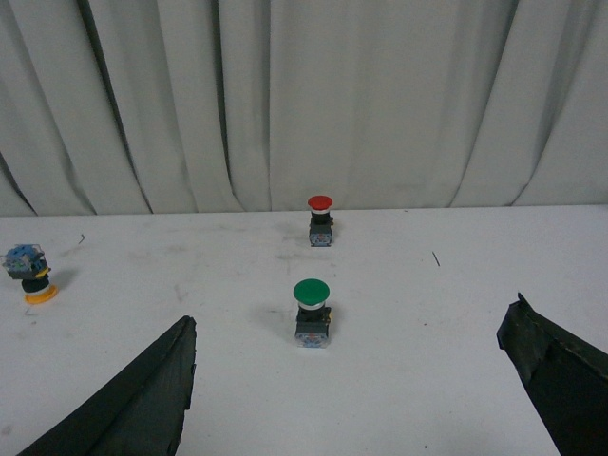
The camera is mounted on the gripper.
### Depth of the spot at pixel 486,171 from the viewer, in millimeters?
642 millimeters from the camera.

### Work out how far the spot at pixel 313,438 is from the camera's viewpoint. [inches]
That's 13.3 inches.

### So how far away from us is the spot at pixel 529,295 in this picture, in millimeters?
The spot at pixel 529,295 sits about 491 millimeters away.

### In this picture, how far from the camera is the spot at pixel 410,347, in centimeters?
I'd estimate 42.2 centimeters.

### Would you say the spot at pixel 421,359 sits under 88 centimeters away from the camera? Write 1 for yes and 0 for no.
1

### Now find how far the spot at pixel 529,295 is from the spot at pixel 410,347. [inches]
Just about 7.6 inches.

